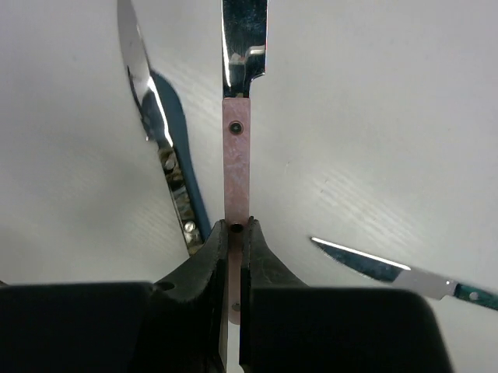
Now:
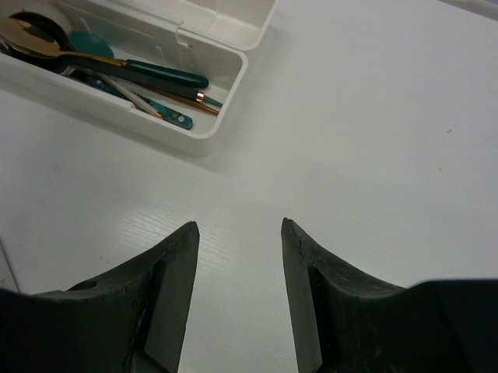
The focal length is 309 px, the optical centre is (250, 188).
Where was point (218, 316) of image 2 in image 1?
[366, 152]
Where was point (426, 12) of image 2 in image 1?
out of view
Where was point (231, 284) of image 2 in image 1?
[389, 121]
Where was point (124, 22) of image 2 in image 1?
out of view
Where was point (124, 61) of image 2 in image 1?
out of view
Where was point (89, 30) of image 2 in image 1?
out of view
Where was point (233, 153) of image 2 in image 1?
out of view
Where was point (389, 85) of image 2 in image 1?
out of view
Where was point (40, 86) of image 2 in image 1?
out of view
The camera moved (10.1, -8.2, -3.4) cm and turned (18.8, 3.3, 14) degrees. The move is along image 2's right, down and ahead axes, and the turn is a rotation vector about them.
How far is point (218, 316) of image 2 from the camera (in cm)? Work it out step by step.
Match in image 1: (366, 152)
Lens distortion: small
With the camera's turn undone = (366, 152) rotated by (-18.8, -3.3, -14) degrees = (347, 228)
Shift in x = 347 - 218 = 129 px
Pixels from centre = 347 - 250 = 97 px
Depth = (focal length * move right - pixels from centre * move ahead) / shift = (309 * 10.1 - 97 * (-3.4)) / 129 = (3120.9 - (-329.8)) / 129 = 3450.7 / 129 = 26.7 cm
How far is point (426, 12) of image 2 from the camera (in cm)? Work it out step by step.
Match in image 1: out of view, so can't triangulate
Estimated depth ~ 39.7 cm
